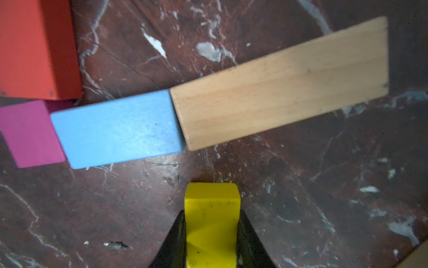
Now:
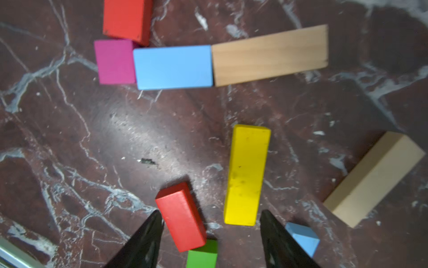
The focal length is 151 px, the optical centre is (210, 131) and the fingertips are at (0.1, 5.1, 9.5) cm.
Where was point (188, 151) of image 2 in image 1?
[169, 229]
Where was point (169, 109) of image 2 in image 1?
[131, 179]
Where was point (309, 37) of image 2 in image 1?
[349, 47]
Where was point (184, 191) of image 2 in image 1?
out of view
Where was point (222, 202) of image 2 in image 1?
out of view
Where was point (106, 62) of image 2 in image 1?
[16, 138]
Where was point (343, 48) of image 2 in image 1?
[415, 48]
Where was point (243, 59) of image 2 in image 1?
[228, 104]
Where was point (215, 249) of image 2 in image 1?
out of view
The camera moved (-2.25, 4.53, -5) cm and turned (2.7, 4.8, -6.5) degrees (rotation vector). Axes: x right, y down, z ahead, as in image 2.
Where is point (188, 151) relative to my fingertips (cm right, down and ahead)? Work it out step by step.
Same point in image 1: (169, 229)
Lens distortion: small
Corrected for the turn = (169, 229) rotated by (-2.7, -4.8, 6.5) degrees = (141, 236)
Parallax in y = 236 - 151 = 85 px
Pixels from centre = 236 - 131 = 105 px
Depth = (focal length * move down - pixels from centre * move ahead) / parallax = (151 * 4.53 - 105 * (-5)) / 85 = (684.03 - (-525)) / 85 = 1209.03 / 85 = 14.2 cm
Right of the camera ≈ -2.1 cm
Down from the camera ≈ 1.7 cm
From the fingertips = (right, down, depth) - fingertips = (-2.1, 1.7, 14.2) - (0.1, 5.1, 9.5) = (-2.2, -3.4, 4.7) cm
Between the fingers? no
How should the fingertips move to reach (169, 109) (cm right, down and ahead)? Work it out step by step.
Same point in image 1: (131, 179)
Lens distortion: small
Corrected for the turn = (131, 179) rotated by (-2.7, -4.8, 6.5) degrees = (107, 179)
Parallax in y = 179 - 109 = 70 px
Pixels from centre = 179 - 131 = 48 px
Depth = (focal length * move down - pixels from centre * move ahead) / parallax = (151 * 4.53 - 48 * (-5)) / 70 = (684.03 - (-240)) / 70 = 924.03 / 70 = 13.2 cm
Right of the camera = (x - centre x) * depth / focal length = (169 - 210) * 13.2 / 151 = -3.6 cm
Down from the camera = (y - centre y) * depth / focal length = (109 - 131) * 13.2 / 151 = -1.9 cm
From the fingertips = (right, down, depth) - fingertips = (-3.6, -1.9, 13.2) - (0.1, 5.1, 9.5) = (-3.7, -7.0, 3.7) cm
Between the fingers? no
